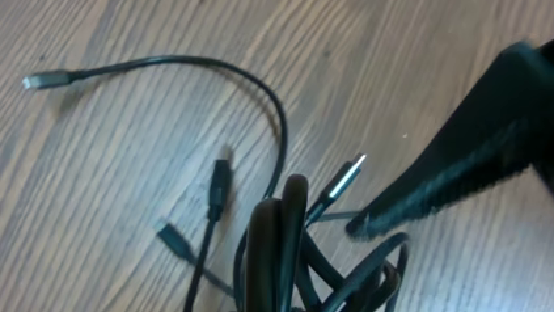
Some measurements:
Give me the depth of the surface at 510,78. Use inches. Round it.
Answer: 5
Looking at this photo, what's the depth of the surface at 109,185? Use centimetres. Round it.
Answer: 31
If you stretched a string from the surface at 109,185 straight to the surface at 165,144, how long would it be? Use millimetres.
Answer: 50
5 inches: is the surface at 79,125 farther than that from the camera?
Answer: yes
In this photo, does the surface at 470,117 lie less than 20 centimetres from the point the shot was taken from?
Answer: yes
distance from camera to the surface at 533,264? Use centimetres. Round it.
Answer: 33
